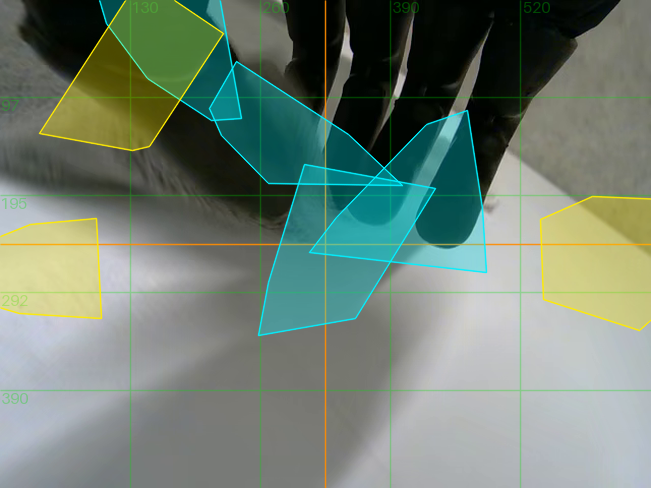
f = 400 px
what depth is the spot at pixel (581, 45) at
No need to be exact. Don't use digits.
Fifty centimetres

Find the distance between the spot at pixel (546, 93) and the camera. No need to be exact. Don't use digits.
Fifty-four centimetres

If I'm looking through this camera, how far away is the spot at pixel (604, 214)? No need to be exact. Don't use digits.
Fifty-three centimetres

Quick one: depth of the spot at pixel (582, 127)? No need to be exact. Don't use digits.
Fifty-two centimetres

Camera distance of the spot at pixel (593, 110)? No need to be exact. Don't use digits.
Fifty-one centimetres

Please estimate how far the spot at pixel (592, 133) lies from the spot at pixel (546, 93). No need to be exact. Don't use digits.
Eight centimetres

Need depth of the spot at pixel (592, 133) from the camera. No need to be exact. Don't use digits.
Fifty-two centimetres

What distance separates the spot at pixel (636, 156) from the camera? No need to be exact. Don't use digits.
Fifty centimetres

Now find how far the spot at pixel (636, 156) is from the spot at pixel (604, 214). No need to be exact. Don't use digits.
Eight centimetres

